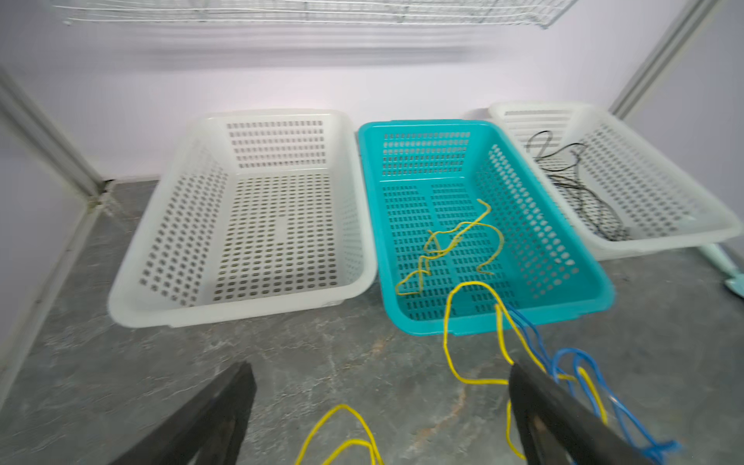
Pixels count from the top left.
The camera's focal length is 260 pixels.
What's the left-right separation from the fingertips to the white basket located at 252,241? (Unit: cm)

To be in line with the white basket located at 252,241, the fingertips should slide 19.5 cm left.

Moving forward 60 cm along where it's aimed, does the hand stay short of the white basket located at 252,241?

no

